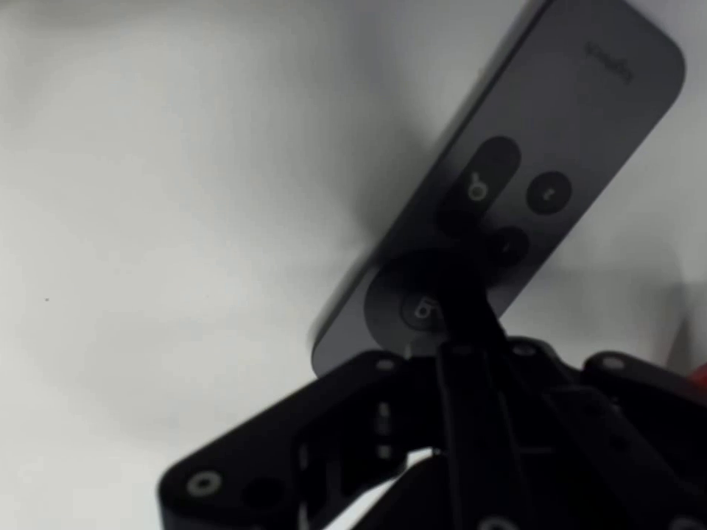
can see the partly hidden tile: no
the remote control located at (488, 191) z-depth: 16 centimetres
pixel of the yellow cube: can't see any yellow cube
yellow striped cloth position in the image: no yellow striped cloth in this image
